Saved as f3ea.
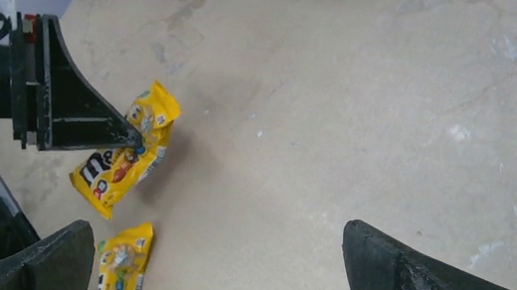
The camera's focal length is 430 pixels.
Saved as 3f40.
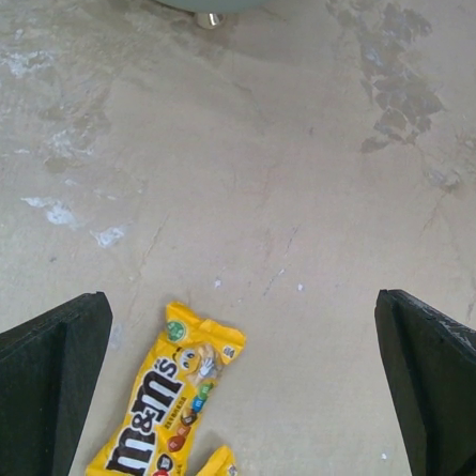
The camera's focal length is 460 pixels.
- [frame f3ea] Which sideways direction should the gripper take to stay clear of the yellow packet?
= right
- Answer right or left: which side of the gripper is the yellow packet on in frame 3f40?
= left
